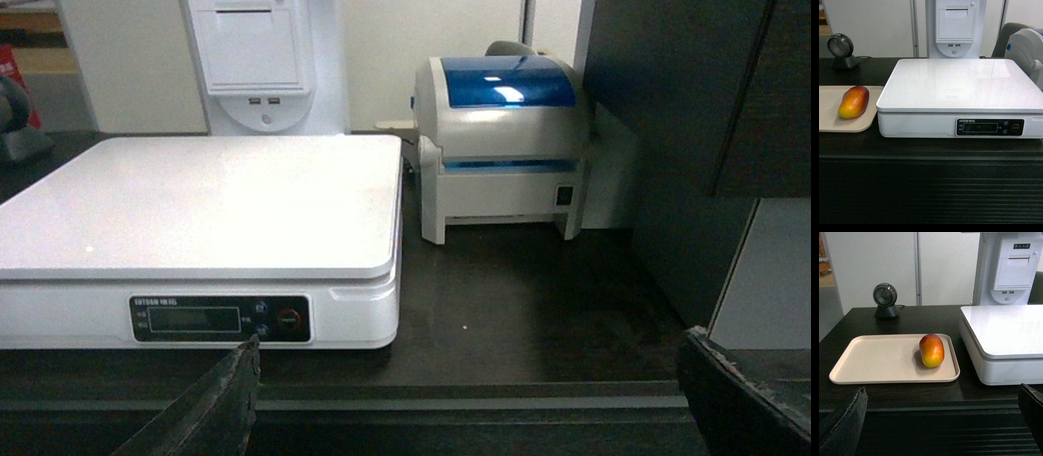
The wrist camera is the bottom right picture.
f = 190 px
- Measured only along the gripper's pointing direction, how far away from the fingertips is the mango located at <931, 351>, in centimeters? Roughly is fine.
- Around 30cm forward.
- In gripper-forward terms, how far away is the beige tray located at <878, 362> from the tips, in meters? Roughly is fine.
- About 0.32m, forward only.
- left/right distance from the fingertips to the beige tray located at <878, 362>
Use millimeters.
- I'd say 125mm to the left.
